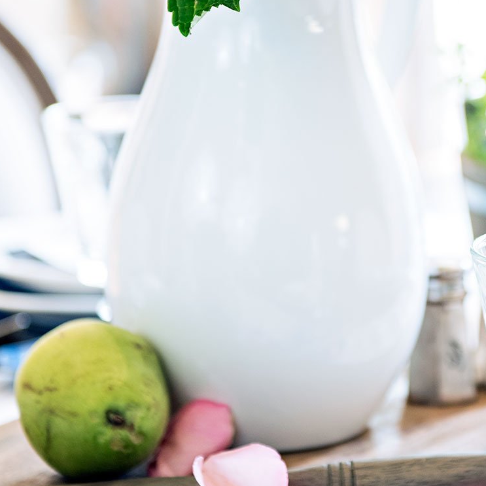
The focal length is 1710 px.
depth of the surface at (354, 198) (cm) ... 78.0
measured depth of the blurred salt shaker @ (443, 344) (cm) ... 85.6
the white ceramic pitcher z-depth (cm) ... 76.5
